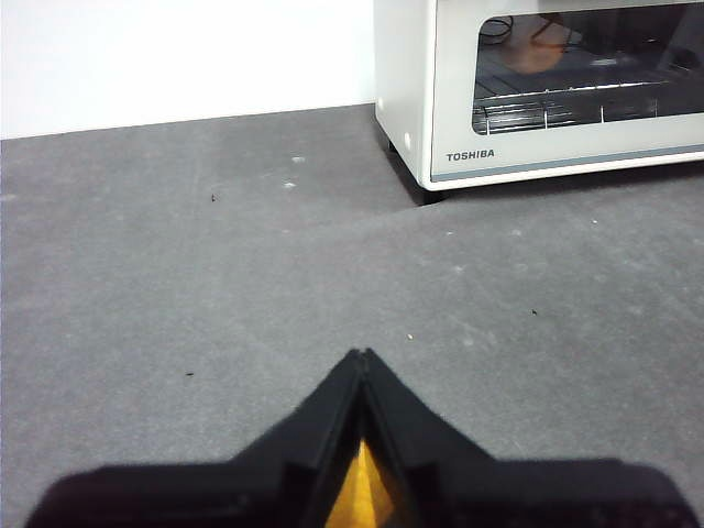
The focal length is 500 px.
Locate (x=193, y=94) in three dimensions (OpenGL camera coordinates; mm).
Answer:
(-231, 236, -693)

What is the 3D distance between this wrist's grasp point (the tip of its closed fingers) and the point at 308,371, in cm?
17.3

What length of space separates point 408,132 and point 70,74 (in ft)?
1.593

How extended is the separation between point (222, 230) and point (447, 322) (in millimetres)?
221

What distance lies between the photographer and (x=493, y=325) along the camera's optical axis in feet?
1.039

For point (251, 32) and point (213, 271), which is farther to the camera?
point (251, 32)

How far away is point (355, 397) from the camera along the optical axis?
0.106 m

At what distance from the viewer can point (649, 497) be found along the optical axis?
51mm

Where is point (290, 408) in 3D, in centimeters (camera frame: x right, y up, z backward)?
(-3.7, -7.7, -26.8)

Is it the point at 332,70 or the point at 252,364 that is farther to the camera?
the point at 332,70

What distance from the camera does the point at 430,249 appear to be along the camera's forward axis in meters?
0.395

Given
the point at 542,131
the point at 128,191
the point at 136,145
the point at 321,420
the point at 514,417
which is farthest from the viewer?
the point at 136,145

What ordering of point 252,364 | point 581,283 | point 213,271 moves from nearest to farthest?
point 252,364 → point 581,283 → point 213,271

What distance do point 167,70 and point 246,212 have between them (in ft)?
1.095

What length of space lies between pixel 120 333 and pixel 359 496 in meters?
0.257

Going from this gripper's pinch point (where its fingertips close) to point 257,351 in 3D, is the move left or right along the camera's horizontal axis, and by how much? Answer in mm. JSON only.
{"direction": "left", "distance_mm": 64}

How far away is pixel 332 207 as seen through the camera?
0.465 metres

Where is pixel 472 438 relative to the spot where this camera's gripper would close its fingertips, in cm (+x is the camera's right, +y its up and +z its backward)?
(5.4, -5.6, -12.5)

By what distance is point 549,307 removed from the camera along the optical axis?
32.9 centimetres

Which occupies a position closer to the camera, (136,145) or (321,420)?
(321,420)

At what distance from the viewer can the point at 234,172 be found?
1.787 feet

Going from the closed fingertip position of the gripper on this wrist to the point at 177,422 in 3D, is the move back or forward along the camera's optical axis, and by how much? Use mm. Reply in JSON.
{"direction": "forward", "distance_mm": 141}

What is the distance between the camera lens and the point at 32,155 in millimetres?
613

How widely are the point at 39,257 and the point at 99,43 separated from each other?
36.5cm

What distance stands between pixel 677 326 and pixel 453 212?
19.3 centimetres

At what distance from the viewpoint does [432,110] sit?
0.392m

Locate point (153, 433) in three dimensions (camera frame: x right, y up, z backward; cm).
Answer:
(-10.7, -8.7, -25.9)
